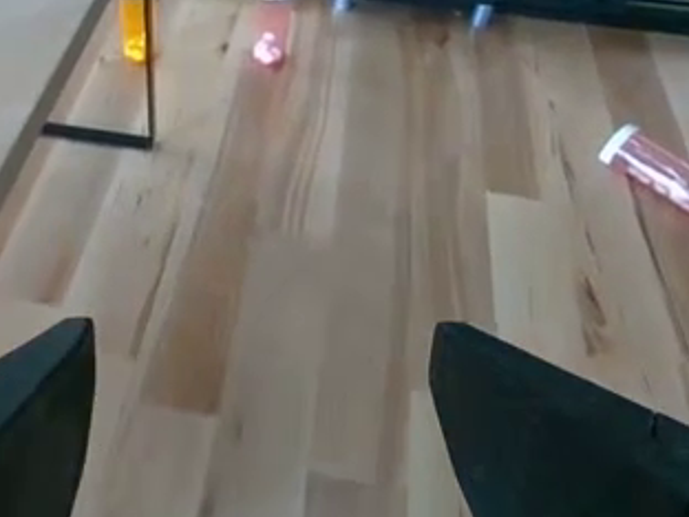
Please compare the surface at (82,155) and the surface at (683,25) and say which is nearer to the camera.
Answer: The surface at (82,155)
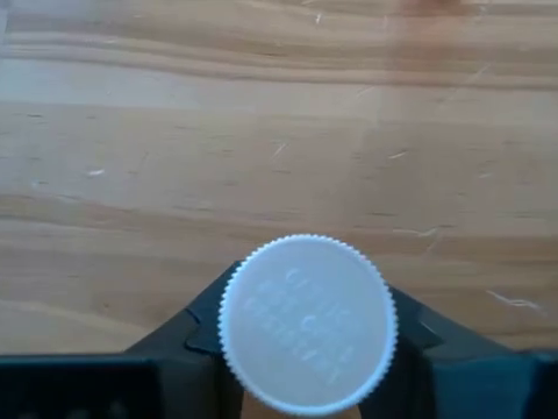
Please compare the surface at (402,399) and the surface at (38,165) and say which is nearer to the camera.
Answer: The surface at (402,399)
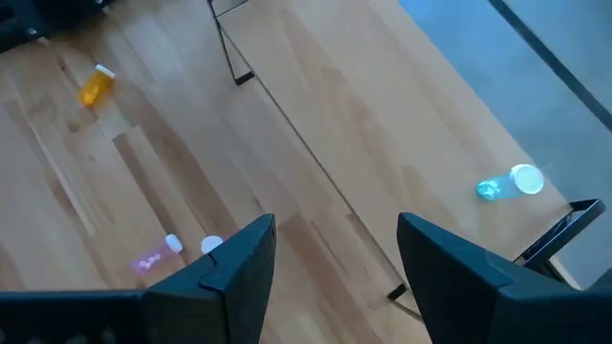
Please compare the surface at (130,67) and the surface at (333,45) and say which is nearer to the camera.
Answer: The surface at (333,45)
